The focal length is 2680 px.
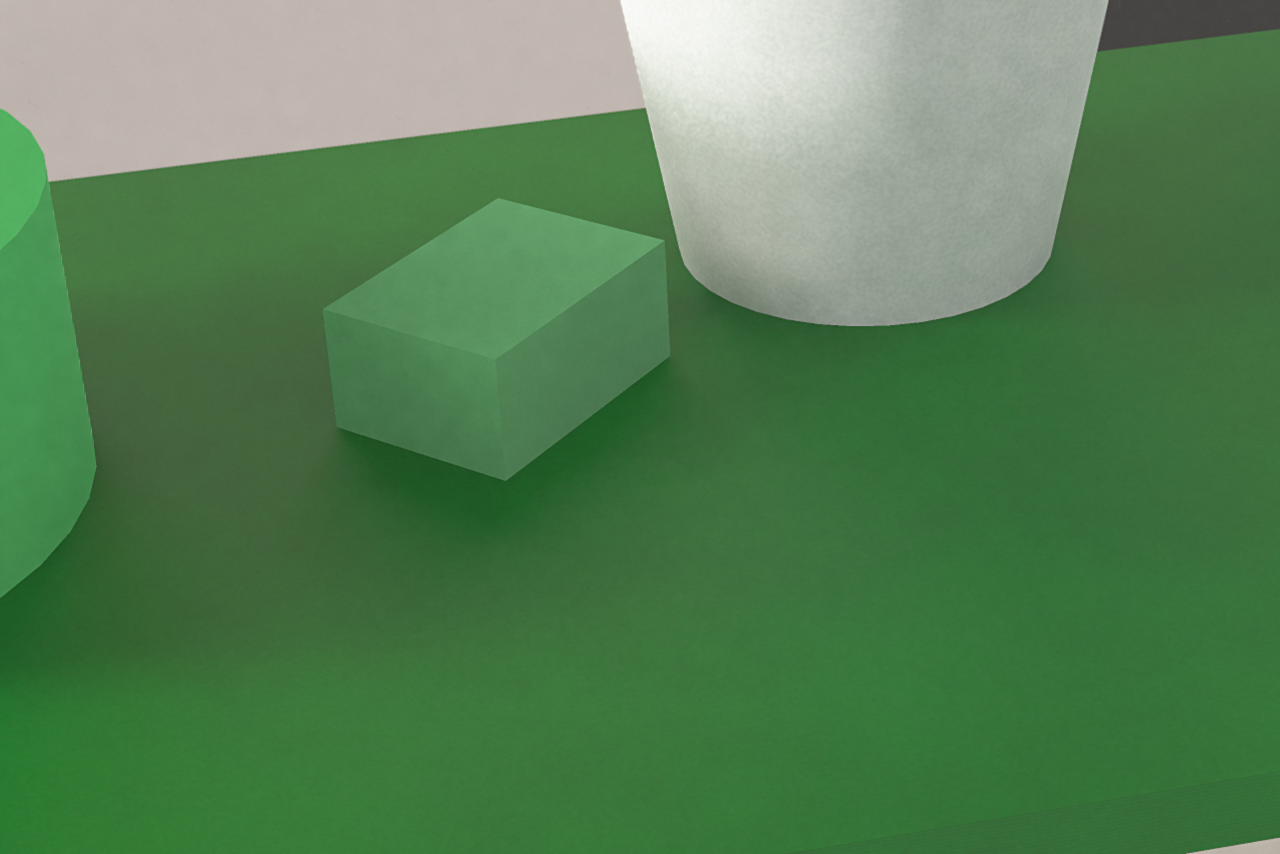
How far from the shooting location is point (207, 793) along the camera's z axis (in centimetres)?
33.5

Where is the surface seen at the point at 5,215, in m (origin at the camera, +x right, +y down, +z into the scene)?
(-0.088, -0.029, 0.372)

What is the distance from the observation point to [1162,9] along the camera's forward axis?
850mm

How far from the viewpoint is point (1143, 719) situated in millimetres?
339

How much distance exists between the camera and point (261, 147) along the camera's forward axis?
9.547ft

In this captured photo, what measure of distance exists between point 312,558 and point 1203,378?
14.0 cm

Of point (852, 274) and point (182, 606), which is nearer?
point (182, 606)

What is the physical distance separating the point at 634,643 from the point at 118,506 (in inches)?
3.41

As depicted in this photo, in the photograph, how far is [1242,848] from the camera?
719 mm

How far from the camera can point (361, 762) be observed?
1.112ft

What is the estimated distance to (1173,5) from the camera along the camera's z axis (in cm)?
84.5

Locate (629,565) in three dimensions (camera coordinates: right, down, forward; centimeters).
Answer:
(-0.1, 1.9, 37.6)

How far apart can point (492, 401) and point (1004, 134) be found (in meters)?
0.09

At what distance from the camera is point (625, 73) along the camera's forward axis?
9.980ft

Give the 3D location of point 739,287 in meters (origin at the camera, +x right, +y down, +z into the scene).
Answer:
(0.016, -0.023, 0.439)

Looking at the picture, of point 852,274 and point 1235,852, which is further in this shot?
point 1235,852

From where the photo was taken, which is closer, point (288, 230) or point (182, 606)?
point (182, 606)

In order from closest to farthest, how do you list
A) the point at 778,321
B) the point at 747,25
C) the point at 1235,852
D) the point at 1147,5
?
the point at 747,25, the point at 778,321, the point at 1235,852, the point at 1147,5

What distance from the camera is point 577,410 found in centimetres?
40.9

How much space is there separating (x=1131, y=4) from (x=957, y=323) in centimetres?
46.1

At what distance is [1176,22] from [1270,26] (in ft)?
0.15

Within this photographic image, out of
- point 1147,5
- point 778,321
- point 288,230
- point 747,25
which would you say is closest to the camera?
point 747,25

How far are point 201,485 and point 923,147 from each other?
121 millimetres
